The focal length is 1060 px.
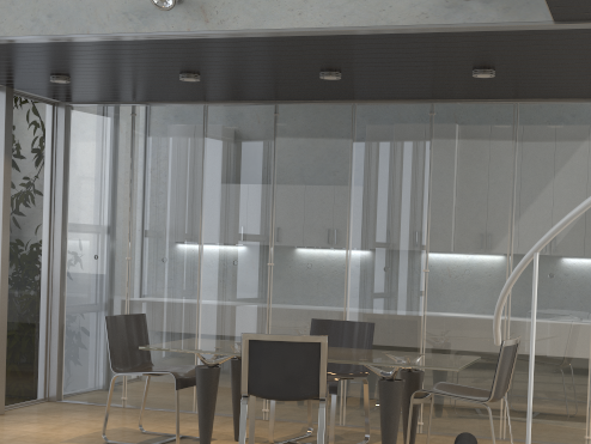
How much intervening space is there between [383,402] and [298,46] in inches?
92.2

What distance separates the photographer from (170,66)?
24.5 feet

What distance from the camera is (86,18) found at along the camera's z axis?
6496 millimetres

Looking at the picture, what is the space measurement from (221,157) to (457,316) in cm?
245

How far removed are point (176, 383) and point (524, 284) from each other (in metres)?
2.86

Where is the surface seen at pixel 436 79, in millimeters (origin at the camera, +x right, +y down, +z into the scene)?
(998, -1006, 7559)

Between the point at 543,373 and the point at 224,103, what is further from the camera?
the point at 224,103

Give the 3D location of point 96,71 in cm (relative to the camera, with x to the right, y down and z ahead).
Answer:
(-145, -109, 783)

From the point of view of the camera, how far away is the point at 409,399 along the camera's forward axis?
694cm

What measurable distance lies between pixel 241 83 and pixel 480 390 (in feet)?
9.53

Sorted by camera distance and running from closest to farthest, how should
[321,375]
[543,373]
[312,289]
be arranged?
[321,375] < [543,373] < [312,289]

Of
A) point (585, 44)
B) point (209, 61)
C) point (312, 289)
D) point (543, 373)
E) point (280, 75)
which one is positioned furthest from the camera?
point (312, 289)

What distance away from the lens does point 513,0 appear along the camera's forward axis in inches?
223

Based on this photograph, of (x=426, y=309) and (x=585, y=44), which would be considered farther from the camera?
(x=426, y=309)

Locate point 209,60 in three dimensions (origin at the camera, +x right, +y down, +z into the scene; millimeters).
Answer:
(-569, -1075, 7179)

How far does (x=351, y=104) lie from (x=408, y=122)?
21.7 inches

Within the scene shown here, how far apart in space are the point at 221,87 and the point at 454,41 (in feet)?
8.64

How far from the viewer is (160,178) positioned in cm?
934

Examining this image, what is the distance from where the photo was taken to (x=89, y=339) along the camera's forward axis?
9.52 meters

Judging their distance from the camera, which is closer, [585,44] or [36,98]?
[585,44]

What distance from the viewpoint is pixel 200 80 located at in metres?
8.06

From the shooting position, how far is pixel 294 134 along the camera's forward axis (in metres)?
8.95

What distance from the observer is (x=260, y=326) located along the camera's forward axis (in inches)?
353
